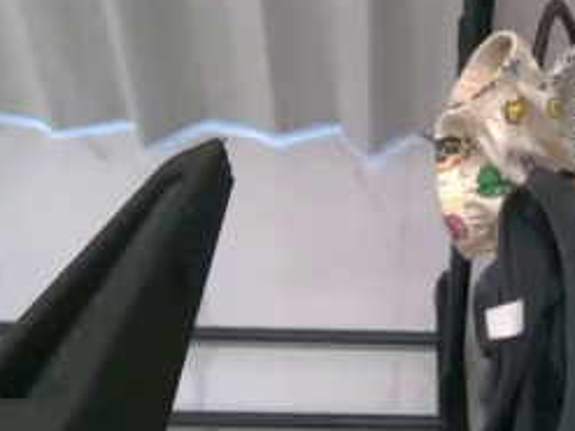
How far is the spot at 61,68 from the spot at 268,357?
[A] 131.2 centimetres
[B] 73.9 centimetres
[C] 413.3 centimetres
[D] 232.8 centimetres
[B] 73.9 centimetres
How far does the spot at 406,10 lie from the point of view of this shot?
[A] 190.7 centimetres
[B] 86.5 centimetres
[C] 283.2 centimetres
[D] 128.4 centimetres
[D] 128.4 centimetres
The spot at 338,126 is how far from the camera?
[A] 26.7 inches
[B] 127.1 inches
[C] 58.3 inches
[C] 58.3 inches
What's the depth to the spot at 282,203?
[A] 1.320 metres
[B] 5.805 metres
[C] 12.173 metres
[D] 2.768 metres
[A] 1.320 metres
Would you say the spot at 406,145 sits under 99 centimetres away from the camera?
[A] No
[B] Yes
[A] No
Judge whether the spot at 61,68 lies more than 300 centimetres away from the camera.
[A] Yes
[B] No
[B] No
